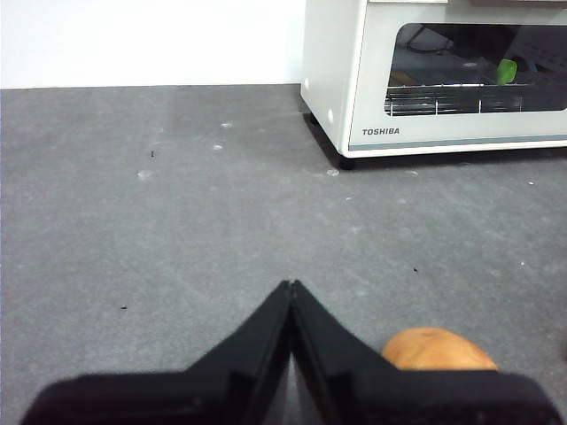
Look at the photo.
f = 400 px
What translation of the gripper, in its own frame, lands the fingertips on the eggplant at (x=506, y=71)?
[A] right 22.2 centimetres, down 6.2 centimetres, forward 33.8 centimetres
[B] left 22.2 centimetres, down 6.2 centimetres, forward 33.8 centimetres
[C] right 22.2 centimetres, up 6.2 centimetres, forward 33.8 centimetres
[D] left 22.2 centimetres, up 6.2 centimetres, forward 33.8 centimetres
C

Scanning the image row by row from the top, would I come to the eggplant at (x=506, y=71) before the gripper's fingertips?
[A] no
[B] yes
B

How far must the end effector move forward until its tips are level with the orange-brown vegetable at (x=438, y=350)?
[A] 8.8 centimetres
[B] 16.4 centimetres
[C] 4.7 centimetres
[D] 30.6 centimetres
C

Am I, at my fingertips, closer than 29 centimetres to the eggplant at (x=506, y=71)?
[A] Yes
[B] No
B

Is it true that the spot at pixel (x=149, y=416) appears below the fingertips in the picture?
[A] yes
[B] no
A

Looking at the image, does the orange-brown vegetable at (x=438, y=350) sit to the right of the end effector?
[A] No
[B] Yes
B

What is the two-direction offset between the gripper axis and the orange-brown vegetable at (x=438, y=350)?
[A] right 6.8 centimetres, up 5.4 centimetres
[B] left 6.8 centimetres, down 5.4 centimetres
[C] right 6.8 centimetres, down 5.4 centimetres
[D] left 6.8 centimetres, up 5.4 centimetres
C

